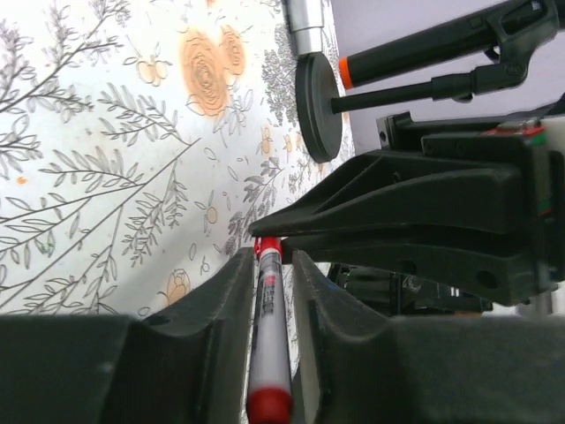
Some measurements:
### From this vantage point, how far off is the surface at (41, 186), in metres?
Around 0.106 m.

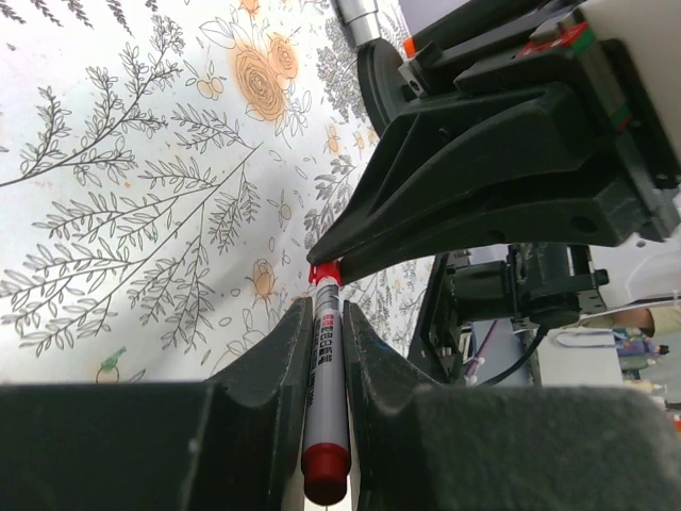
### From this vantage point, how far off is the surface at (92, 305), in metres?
Around 0.140 m.

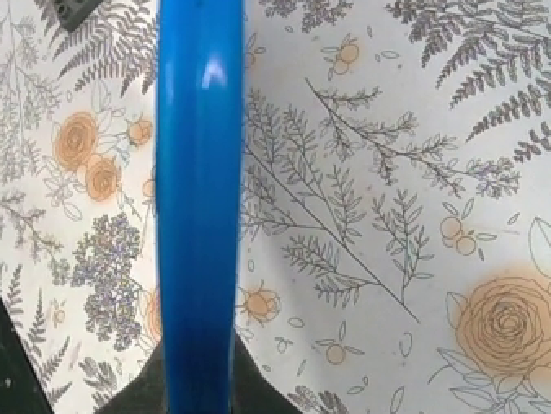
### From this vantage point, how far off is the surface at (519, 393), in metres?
Around 0.258 m.

